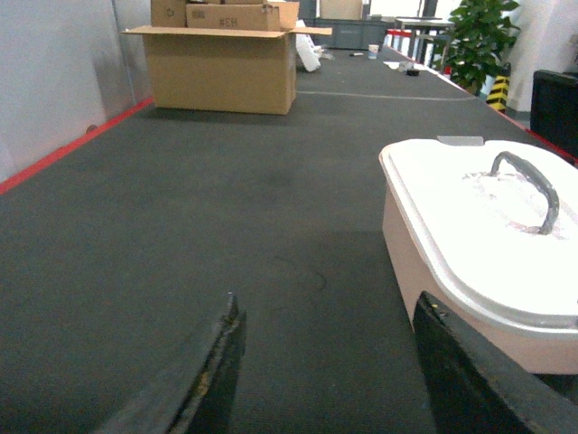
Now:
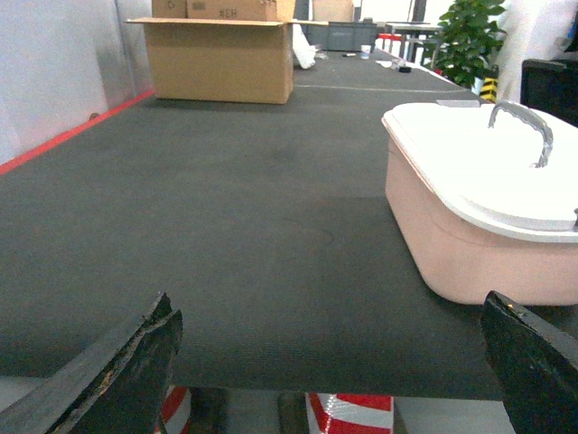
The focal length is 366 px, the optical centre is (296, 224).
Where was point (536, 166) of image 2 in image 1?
[538, 232]
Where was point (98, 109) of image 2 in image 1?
[96, 121]
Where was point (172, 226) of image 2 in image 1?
[160, 265]
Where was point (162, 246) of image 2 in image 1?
[147, 290]
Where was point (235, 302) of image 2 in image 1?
hidden
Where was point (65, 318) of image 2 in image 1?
[40, 379]
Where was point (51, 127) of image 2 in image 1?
[45, 145]
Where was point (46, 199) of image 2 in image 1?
[34, 230]
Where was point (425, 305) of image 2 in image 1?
[417, 368]
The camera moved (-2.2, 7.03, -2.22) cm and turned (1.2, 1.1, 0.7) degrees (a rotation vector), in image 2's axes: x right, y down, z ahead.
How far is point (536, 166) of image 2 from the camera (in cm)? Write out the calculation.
Same point in image 1: (538, 232)
Lens distortion: small
With the camera's turn undone = (538, 232) rotated by (-1.2, -1.1, -0.7) degrees = (528, 237)
Shift in y = 237 − 166 = 71 px
Pixels from centre = 237 − 224 = 13 px
Depth = (focal length × move down − pixels from centre × move ahead) ÷ shift = (366 × 7.03 − 13 × (-2.22)) ÷ 71 = (2572.98 − (-28.86)) ÷ 71 = 2601.84 ÷ 71 = 36.6 cm
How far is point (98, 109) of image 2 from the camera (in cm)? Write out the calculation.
Same point in image 1: (96, 121)
Lens distortion: small
With the camera's turn undone = (96, 121) rotated by (-1.2, -1.1, -0.7) degrees = (87, 131)
Shift in y = 131 − 109 = 22 px
Pixels from centre = 131 − 224 = -93 px
Depth = (focal length × move down − pixels from centre × move ahead) ÷ shift = (366 × 7.03 − (-93) × (-2.22)) ÷ 22 = (2572.98 − 206.46) ÷ 22 = 2366.52 ÷ 22 = 107.6 cm
